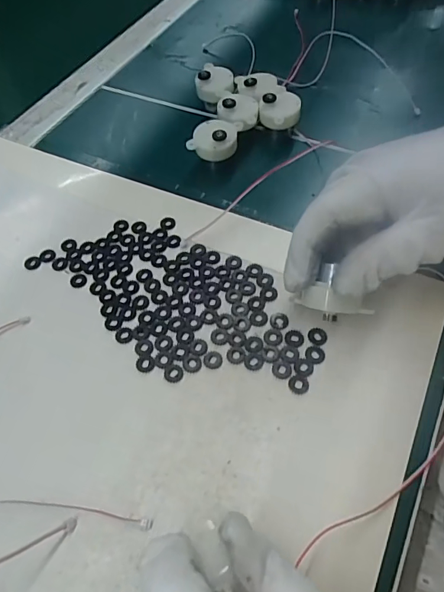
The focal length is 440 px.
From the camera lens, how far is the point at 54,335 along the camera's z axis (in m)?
0.263

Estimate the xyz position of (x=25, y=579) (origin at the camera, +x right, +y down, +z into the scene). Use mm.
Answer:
(-86, 125, 196)

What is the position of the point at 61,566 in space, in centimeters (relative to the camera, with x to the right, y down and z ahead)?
(-7.1, 12.0, 19.8)

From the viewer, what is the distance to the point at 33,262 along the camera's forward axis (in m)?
0.295

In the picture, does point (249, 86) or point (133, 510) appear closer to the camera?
point (133, 510)

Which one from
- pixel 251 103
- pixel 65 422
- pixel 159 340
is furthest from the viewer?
pixel 251 103

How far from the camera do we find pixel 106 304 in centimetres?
27.3

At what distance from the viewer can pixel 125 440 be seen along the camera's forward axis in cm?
22.8

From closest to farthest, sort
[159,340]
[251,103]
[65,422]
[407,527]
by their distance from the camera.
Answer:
[407,527] < [65,422] < [159,340] < [251,103]

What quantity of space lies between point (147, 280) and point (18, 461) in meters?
0.123

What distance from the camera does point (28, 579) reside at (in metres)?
0.196

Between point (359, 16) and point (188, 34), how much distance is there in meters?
0.174

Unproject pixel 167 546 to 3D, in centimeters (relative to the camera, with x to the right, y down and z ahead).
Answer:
(-2.1, 9.7, 17.4)

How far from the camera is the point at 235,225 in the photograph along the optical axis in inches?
12.13

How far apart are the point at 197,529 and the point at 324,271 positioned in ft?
0.463

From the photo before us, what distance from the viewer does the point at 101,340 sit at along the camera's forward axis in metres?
0.260

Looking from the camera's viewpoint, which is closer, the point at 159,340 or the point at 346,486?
the point at 346,486

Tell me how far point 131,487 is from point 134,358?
0.068 meters

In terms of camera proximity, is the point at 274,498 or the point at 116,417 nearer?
the point at 274,498

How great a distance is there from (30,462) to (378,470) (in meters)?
0.172

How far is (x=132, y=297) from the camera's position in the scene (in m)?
0.275

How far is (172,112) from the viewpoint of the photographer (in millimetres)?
383

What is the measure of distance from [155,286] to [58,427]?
9.8 cm
